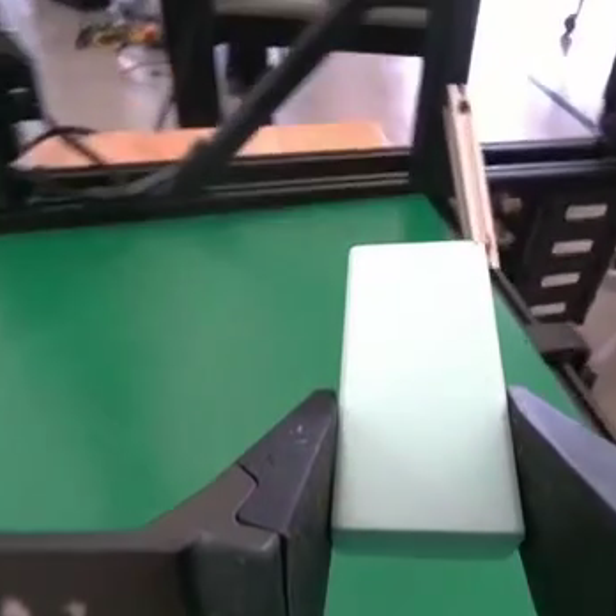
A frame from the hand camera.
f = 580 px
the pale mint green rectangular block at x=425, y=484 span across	1 inch.
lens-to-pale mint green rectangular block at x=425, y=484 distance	4 inches.
